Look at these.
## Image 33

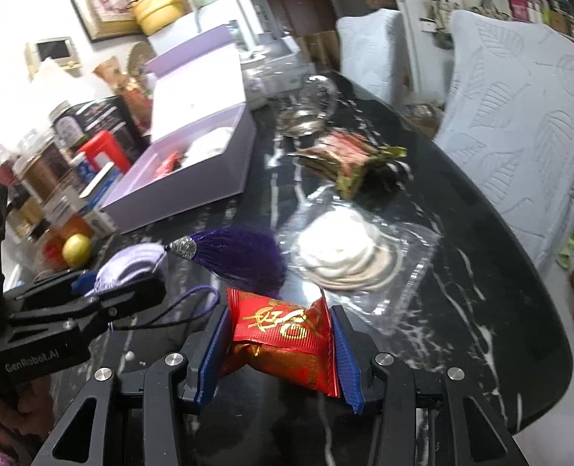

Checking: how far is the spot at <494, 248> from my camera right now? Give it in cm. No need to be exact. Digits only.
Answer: 15
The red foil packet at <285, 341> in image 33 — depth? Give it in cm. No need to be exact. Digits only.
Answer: 9
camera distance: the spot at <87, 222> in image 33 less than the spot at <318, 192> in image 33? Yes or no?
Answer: no
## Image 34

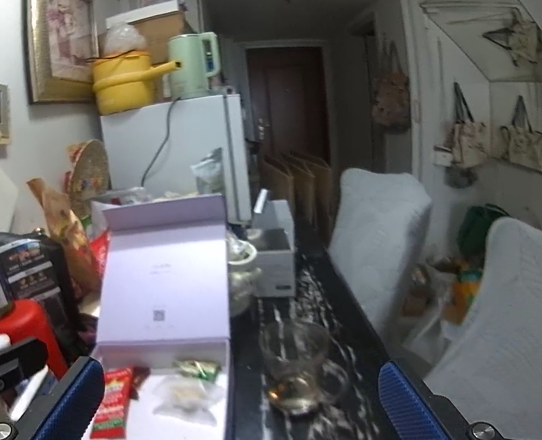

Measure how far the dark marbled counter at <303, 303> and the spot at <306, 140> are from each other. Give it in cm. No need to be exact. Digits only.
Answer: 362
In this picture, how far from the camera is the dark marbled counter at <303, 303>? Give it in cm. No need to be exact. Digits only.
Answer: 67
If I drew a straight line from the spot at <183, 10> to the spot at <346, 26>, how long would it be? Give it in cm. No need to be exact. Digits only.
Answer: 236
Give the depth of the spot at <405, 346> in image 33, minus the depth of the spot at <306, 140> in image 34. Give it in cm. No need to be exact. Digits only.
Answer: -395
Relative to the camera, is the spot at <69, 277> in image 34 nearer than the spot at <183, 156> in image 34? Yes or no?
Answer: yes
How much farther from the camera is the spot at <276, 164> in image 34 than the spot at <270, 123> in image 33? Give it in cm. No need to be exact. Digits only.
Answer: 110
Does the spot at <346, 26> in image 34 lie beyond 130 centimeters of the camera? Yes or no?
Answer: yes
